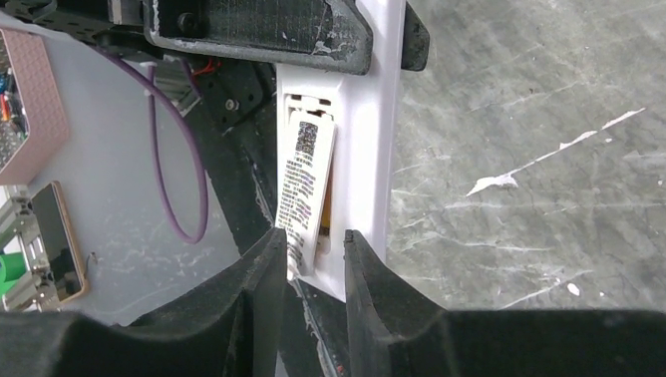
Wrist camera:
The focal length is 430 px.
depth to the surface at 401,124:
33.8 cm
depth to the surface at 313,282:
16.8 cm
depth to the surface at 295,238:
15.6 cm
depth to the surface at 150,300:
51.9 cm
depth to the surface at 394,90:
13.7 cm
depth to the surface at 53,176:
63.0 cm
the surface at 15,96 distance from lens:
66.5 cm
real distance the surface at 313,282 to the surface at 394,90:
7.9 cm
